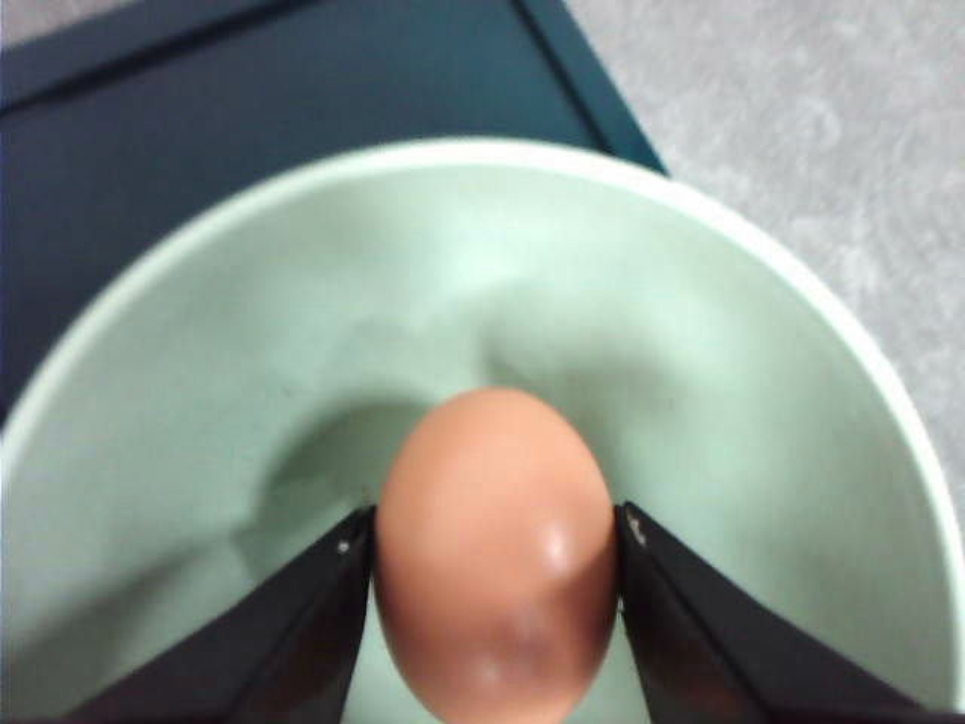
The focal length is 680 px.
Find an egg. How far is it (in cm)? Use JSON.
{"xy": [498, 536], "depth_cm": 10.1}
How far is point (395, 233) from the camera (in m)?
0.112
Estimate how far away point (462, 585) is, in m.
0.102
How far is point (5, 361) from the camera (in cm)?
13.9
